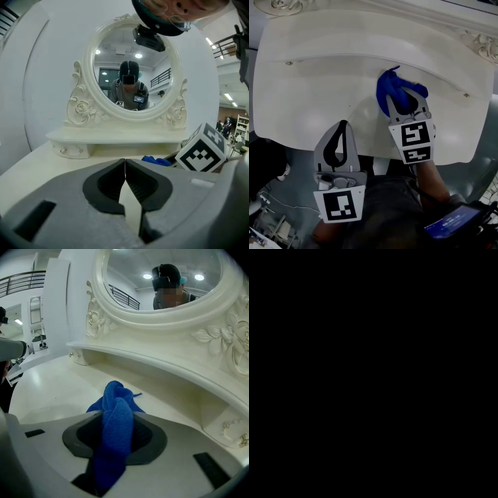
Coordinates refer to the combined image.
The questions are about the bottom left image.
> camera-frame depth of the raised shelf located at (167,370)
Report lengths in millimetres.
Maybe 94 millimetres.
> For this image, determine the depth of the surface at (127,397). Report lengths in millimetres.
It's about 108 millimetres away.
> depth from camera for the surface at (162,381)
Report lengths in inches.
Around 8.1 inches.
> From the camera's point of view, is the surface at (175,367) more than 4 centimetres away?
Yes.
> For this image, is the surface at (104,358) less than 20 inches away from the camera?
Yes.
